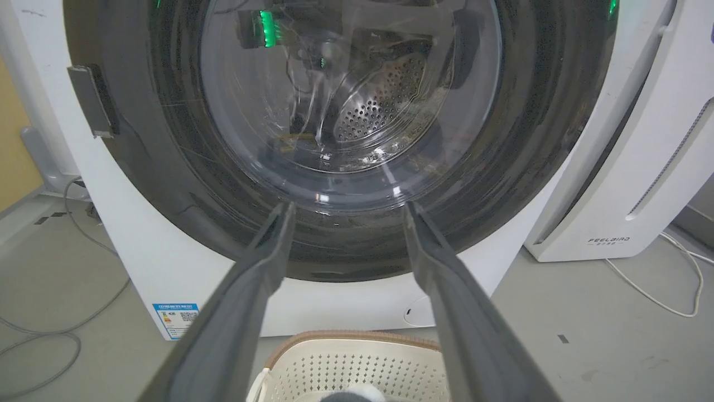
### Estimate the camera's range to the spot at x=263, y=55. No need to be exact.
about 29 centimetres

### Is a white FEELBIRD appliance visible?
yes

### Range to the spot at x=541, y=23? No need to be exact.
about 25 centimetres

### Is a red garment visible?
no

